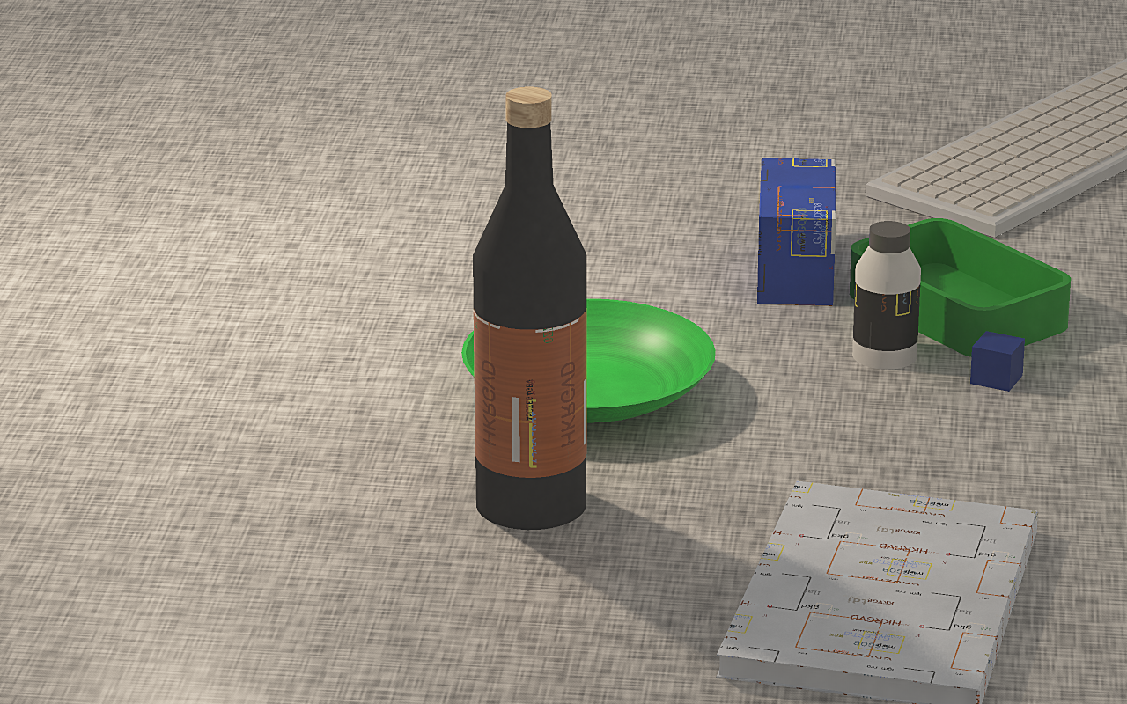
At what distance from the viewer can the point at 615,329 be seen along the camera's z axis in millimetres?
2662

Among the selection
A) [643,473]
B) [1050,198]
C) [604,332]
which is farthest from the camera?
[1050,198]

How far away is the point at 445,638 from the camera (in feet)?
7.498

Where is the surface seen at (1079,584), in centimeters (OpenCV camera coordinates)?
(34.0, 15.3, 234.8)

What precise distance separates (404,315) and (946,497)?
1.601ft

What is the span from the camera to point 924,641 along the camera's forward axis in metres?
2.247

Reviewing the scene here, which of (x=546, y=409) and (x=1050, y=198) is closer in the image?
(x=546, y=409)

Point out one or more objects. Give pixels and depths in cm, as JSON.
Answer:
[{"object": "bottle", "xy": [530, 338], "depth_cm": 235.5}]

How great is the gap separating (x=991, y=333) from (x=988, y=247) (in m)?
0.150

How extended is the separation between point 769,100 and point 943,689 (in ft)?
3.363

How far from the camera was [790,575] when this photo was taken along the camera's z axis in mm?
2325

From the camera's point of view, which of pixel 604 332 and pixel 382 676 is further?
pixel 604 332

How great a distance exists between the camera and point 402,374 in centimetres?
263.6

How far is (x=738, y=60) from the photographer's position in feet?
10.572

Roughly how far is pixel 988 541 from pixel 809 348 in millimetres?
349

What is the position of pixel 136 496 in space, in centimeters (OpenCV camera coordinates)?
(-29.5, 10.0, 246.2)

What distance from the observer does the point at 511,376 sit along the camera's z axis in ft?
7.774

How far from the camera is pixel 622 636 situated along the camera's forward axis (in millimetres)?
2287
